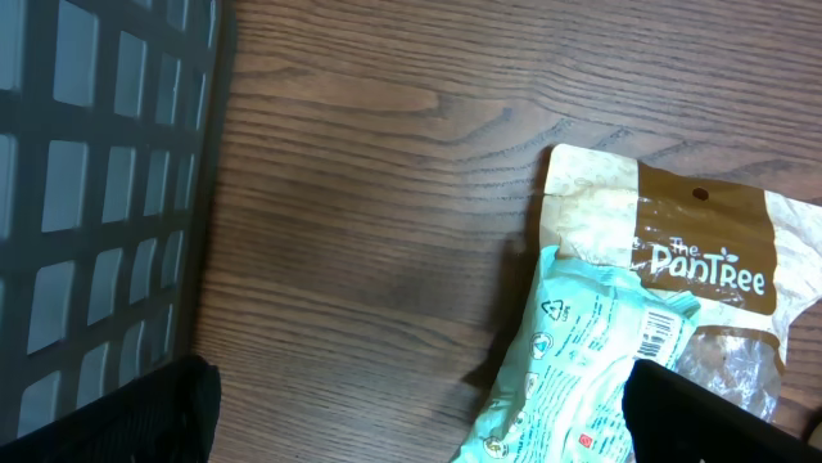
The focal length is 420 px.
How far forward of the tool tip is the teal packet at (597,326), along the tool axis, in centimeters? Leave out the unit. 7.4
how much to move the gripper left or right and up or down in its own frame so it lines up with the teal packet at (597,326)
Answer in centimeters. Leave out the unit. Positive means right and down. 8.1, 4.4
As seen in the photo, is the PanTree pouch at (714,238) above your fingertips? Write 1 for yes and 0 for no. 1
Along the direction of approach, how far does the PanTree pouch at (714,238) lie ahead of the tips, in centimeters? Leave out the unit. 10.4
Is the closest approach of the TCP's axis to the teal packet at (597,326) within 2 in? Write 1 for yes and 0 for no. 0
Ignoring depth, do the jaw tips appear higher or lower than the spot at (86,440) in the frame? higher
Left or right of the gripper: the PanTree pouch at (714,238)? right
